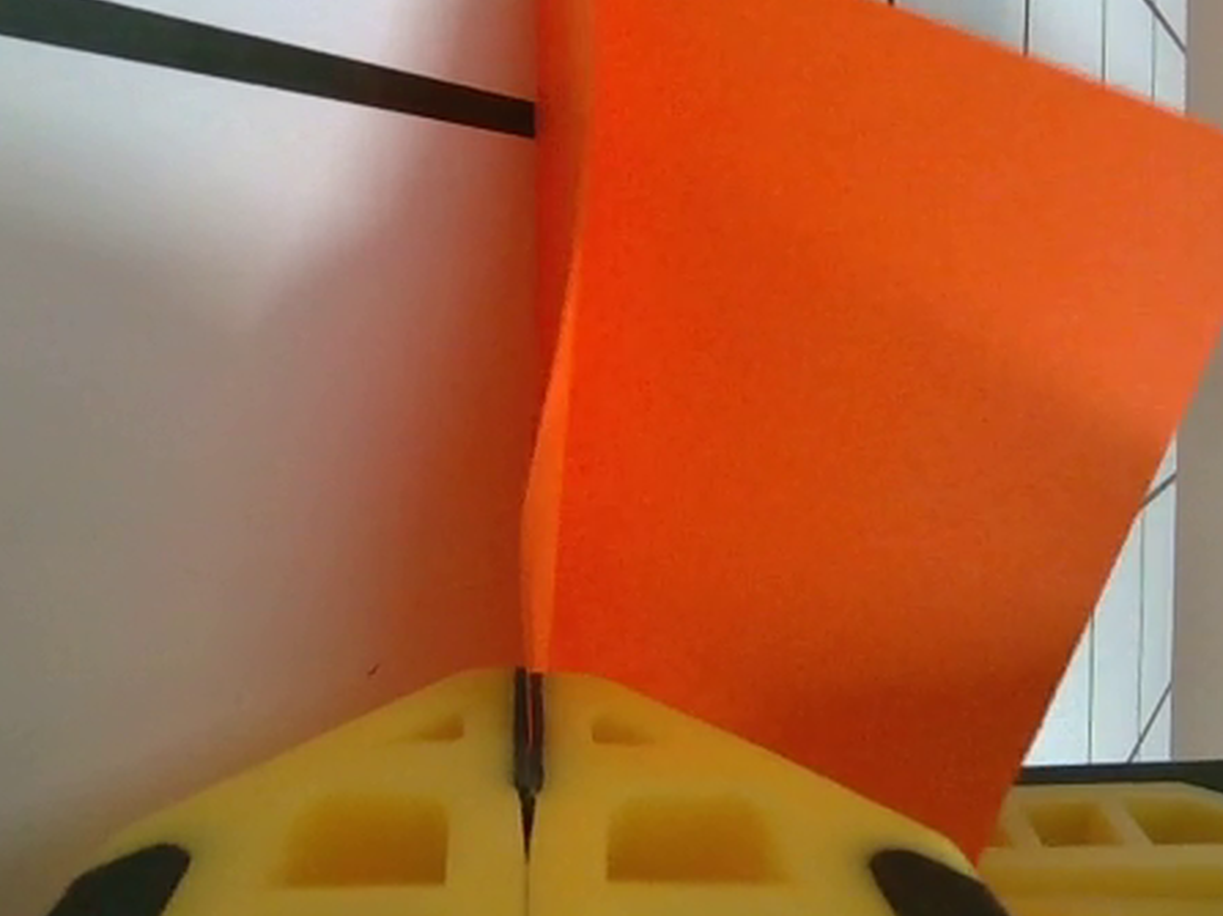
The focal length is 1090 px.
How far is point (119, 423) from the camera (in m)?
0.08
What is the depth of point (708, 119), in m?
0.10
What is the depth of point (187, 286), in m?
0.09
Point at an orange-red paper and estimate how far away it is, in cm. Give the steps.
Location: (892, 283)
Edges: (541, 236), (1133, 511)
Size in pixels = sqrt((1133 - 541)^2 + (511 - 236)^2) = 653 px
True size ≈ 6.2 cm
Distance = focal length * true size / size in pixels = 1090 * 6.2 / 653 = 10.3 cm
